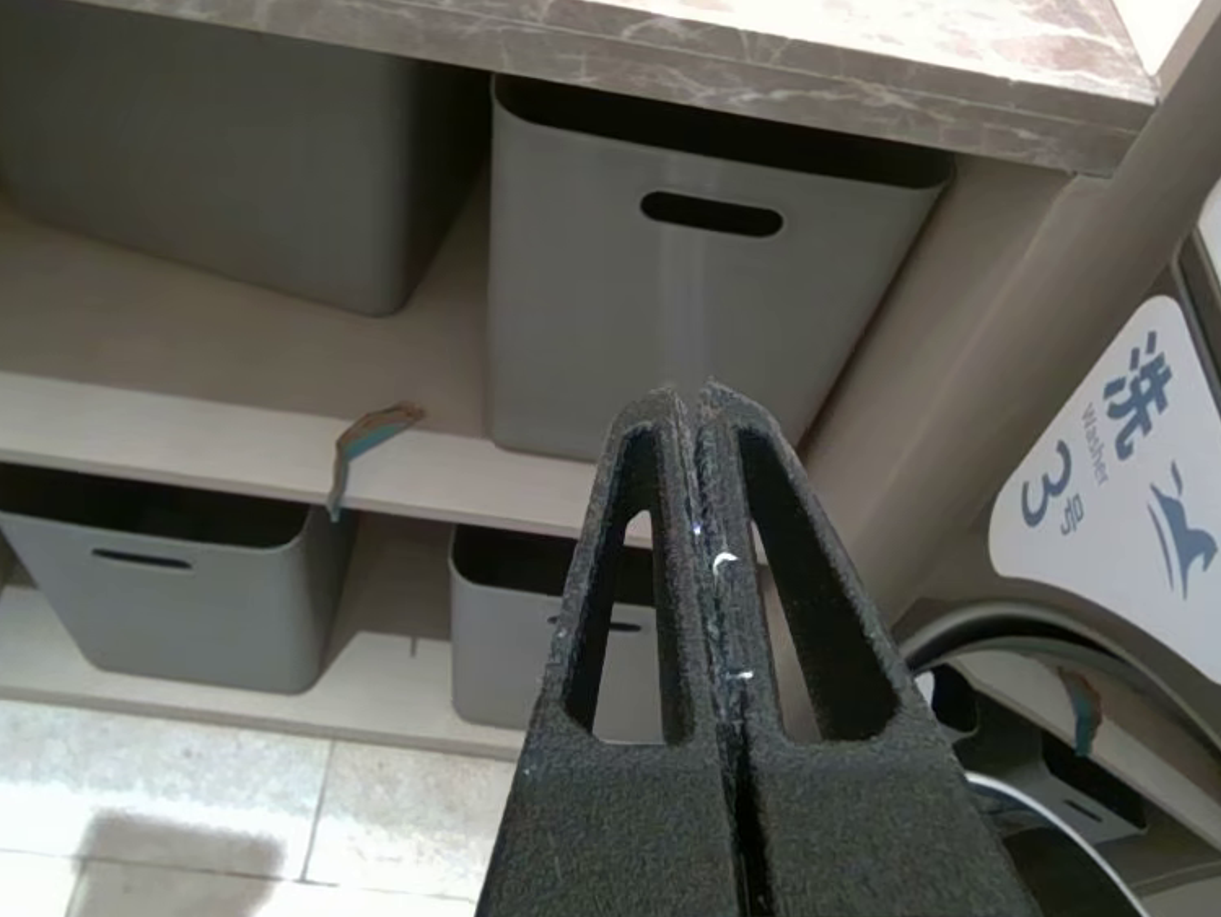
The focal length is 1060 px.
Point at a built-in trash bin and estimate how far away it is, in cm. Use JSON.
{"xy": [704, 230], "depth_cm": 59.4}
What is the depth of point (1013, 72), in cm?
41.5
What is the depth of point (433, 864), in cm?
104.1
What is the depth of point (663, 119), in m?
0.59
